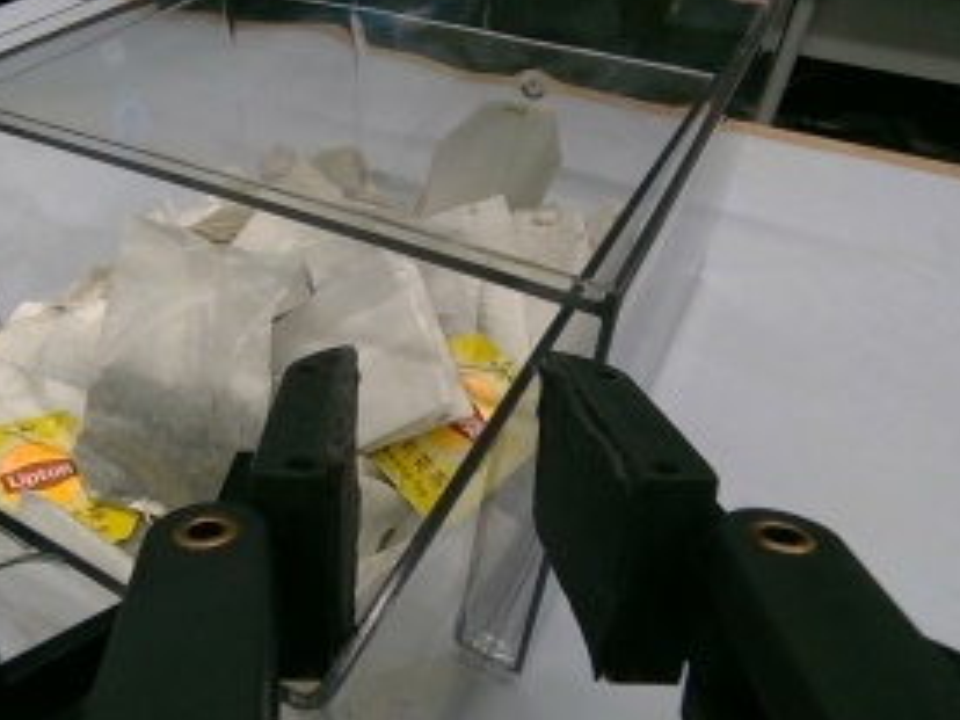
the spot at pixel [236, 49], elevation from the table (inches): 3.4
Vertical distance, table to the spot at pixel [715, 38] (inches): 3.4
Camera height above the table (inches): 6.9
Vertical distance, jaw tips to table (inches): 3.6
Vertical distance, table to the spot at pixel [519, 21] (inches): 3.2
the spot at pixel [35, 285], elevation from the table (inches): 2.3
